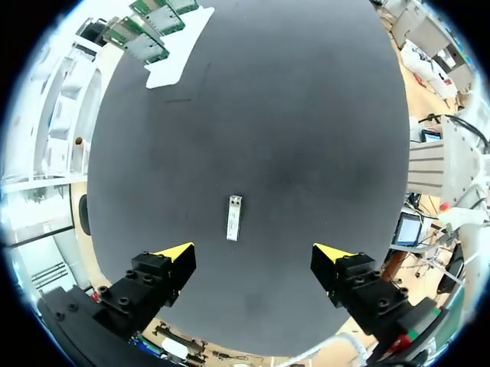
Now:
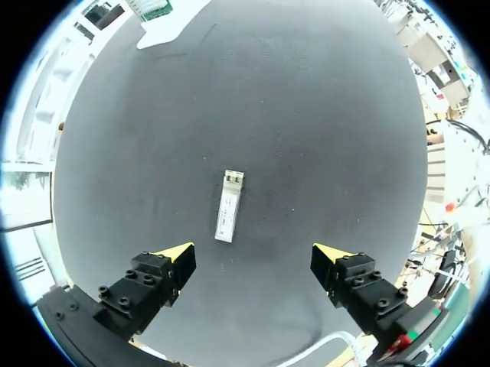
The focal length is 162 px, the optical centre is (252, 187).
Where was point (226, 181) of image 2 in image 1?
[231, 203]
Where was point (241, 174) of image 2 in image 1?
[240, 198]
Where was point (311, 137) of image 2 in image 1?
[289, 167]
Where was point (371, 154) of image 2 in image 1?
[341, 174]
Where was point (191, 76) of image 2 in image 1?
[198, 122]
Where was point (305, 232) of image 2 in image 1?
[286, 234]
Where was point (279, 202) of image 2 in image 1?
[266, 214]
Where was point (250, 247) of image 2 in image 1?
[250, 243]
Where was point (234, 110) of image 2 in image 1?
[233, 151]
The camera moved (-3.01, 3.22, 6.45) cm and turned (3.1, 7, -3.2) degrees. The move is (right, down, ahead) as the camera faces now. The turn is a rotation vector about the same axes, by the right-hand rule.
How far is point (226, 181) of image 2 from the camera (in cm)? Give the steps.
Same point in image 1: (231, 203)
Lens distortion: small
Without the rotation = (231, 203) rotated by (-3.1, -7, 3.2) degrees = (209, 211)
Parallax in y = 211 - 181 = 30 px
Pixels from centre = 211 - 187 = 24 px
Depth = (focal length * move down - pixels from centre * move ahead) / parallax = (162 * 3.22 - 24 * 6.45) / 30 = (521.64 - 154.8) / 30 = 366.84 / 30 = 12.2 cm
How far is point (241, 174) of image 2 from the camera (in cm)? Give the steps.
Same point in image 1: (240, 198)
Lens distortion: small
Without the rotation = (240, 198) rotated by (-3.1, -7, 3.2) degrees = (219, 206)
Parallax in y = 206 - 174 = 32 px
Pixels from centre = 206 - 187 = 19 px
Depth = (focal length * move down - pixels from centre * move ahead) / parallax = (162 * 3.22 - 19 * 6.45) / 32 = (521.64 - 122.55) / 32 = 399.09 / 32 = 12.5 cm
